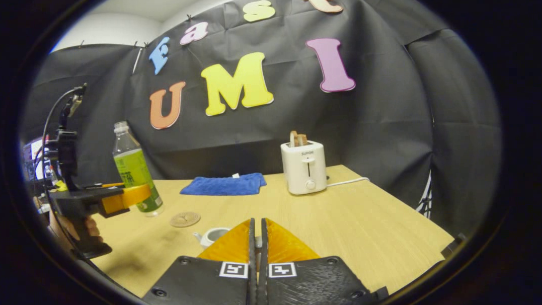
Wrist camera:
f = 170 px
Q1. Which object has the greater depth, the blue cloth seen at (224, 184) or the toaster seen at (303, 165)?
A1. the blue cloth

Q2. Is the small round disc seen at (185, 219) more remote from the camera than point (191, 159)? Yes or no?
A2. no

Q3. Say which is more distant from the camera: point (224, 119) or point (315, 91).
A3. point (224, 119)

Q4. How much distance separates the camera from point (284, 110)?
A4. 70.5 cm

